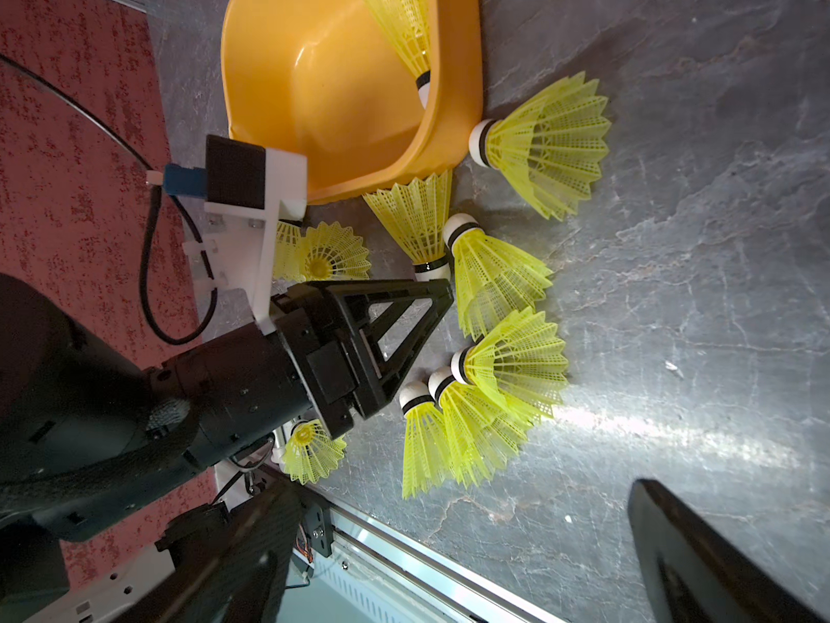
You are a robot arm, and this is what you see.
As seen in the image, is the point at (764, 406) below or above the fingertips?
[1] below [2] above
[2]
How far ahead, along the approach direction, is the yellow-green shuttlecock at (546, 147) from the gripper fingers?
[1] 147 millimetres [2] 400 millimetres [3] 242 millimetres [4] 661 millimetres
[1]
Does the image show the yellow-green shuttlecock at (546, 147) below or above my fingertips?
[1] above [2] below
[1]
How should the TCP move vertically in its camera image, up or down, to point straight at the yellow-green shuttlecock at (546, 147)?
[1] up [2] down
[1]
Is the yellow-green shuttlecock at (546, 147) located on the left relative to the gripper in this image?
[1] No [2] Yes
[1]
